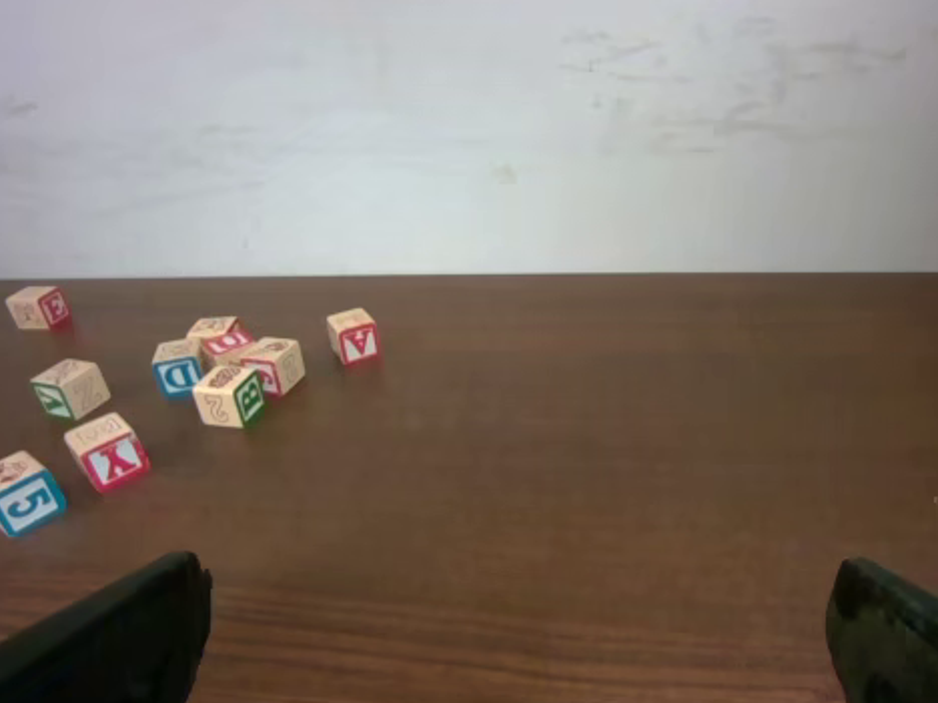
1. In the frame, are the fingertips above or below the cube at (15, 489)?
Below.
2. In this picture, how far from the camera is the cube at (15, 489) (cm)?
34.6 centimeters.
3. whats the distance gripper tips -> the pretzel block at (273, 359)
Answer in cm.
39.3 centimeters.
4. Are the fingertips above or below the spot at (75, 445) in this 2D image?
Below.
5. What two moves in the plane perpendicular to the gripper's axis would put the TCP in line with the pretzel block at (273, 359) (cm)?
Left by 17.0 centimeters, then down by 12.1 centimeters.
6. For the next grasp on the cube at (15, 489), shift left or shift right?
Left.
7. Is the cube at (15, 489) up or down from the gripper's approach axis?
Down.
